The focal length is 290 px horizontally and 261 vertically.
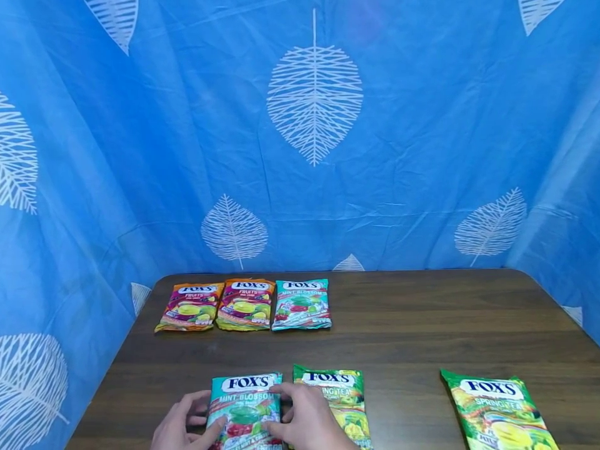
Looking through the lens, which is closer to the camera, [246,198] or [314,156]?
[314,156]

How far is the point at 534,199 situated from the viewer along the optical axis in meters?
0.681

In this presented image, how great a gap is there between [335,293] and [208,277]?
358 millimetres

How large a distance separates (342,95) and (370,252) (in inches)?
17.29

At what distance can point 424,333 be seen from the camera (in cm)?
65.4

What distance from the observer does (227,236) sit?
0.720 meters

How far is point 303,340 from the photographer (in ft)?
2.088

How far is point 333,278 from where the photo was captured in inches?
31.33

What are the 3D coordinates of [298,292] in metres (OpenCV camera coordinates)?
(-0.003, 0.185, 0.718)

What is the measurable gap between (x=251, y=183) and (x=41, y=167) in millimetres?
360

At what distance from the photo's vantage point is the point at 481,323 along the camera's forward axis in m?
0.666

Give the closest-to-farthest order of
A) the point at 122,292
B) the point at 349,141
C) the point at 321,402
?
the point at 321,402 → the point at 349,141 → the point at 122,292

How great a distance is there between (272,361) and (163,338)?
25.8 centimetres

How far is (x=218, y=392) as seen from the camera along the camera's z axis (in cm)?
52.4

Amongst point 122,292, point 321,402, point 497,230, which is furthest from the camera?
point 497,230

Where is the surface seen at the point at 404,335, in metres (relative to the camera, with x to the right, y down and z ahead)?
(0.226, 0.266, 0.650)

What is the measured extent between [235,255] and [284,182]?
27.1 cm

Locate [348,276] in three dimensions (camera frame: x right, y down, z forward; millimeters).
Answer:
(130, 155, 809)

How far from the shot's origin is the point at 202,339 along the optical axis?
0.640m

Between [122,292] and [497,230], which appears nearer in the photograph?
[122,292]

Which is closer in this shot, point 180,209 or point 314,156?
point 314,156

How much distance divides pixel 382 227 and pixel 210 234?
0.417m

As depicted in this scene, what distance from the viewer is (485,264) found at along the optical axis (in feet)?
2.688
